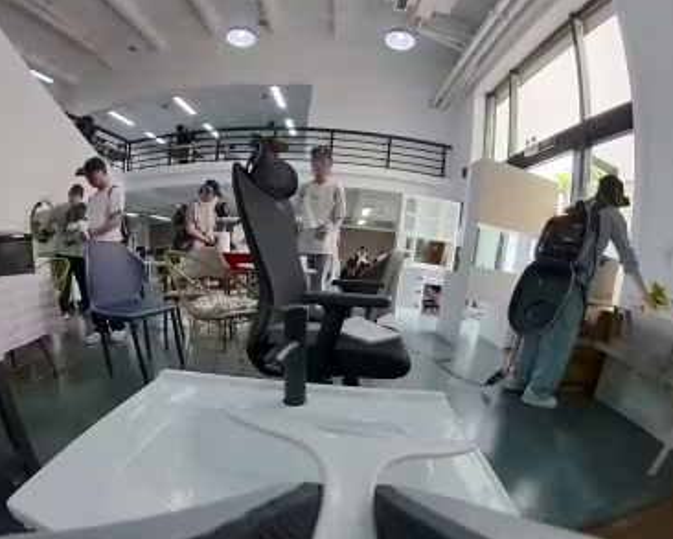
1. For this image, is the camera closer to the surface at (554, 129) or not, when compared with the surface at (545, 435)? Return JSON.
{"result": false}
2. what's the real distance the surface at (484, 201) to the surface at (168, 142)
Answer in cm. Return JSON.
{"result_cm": 664}
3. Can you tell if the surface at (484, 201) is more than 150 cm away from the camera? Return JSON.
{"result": true}
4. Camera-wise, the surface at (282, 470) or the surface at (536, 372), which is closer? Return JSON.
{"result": "surface at (282, 470)"}
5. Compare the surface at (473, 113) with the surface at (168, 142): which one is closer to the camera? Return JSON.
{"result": "surface at (473, 113)"}
